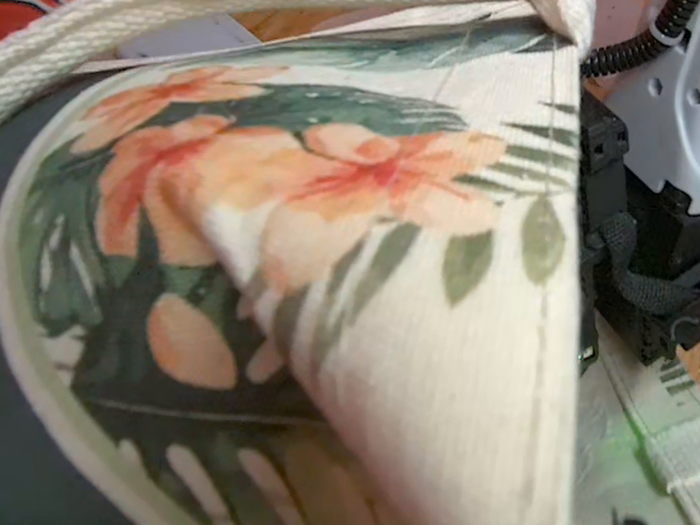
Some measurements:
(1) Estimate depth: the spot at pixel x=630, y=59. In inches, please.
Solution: The camera sees the spot at pixel x=630, y=59 at a depth of 9.1 inches.
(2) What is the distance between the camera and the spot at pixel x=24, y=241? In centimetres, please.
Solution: Seen from the camera, the spot at pixel x=24, y=241 lies at a depth of 16.2 centimetres.
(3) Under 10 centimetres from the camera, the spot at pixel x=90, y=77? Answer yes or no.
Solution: No
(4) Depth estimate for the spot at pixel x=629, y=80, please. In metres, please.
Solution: Relative to the camera, the spot at pixel x=629, y=80 sits at a depth of 0.235 metres.
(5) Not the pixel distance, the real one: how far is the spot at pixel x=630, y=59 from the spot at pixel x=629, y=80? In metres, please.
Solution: Taking depth into account, the spot at pixel x=630, y=59 and the spot at pixel x=629, y=80 are 0.008 metres apart.
